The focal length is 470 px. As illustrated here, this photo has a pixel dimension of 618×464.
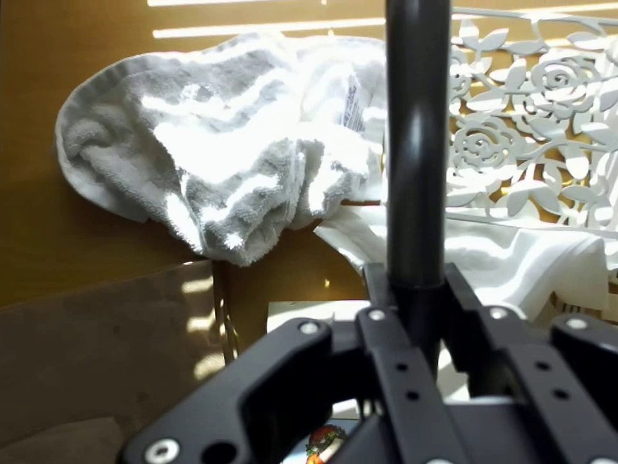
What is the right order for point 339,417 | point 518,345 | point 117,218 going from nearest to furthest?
point 518,345
point 339,417
point 117,218

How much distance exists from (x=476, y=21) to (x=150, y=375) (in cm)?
33.7

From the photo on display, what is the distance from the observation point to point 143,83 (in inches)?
12.58

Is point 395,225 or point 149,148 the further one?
point 149,148

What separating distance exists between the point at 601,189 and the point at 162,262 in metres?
0.298

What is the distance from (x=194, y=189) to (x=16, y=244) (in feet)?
0.493

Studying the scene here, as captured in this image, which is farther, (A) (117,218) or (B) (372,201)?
(A) (117,218)

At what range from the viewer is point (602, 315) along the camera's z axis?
0.312m

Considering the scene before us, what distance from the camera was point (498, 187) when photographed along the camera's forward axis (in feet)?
1.012

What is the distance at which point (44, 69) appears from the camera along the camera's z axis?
0.379 metres

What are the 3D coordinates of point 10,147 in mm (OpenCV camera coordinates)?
(-223, -64, 365)

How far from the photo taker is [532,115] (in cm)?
31.6

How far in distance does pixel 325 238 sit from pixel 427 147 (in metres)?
0.180

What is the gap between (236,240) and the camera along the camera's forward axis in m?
0.286

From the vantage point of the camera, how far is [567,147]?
1.009 ft

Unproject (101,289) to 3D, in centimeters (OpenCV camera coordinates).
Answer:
(-14.2, 4.0, 33.1)

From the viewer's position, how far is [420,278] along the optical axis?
145 mm

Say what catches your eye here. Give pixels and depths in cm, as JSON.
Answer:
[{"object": "folded brown paper bag", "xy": [86, 361], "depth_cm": 32.3}, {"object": "white terry cloth", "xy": [228, 142], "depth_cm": 30.8}, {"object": "openwork rose panel", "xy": [558, 81], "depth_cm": 31.9}]
